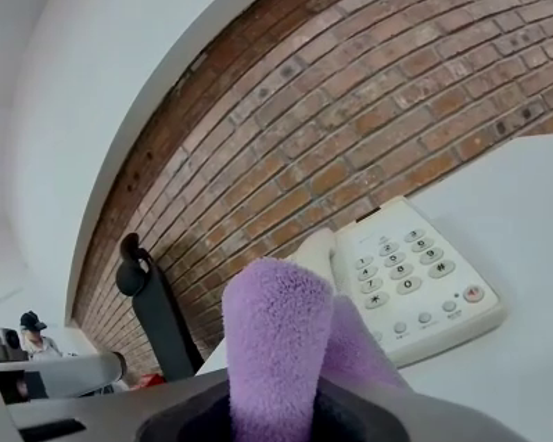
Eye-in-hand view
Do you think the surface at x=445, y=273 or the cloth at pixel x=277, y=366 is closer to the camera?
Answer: the cloth at pixel x=277, y=366
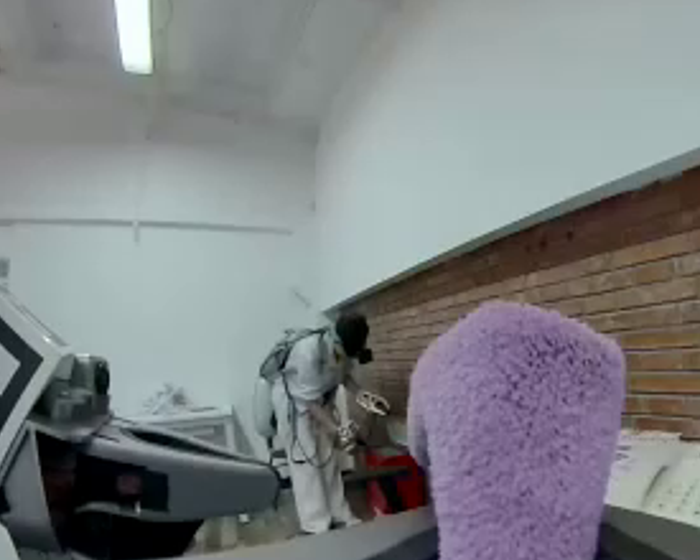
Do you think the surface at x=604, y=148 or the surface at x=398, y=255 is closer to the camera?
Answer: the surface at x=604, y=148
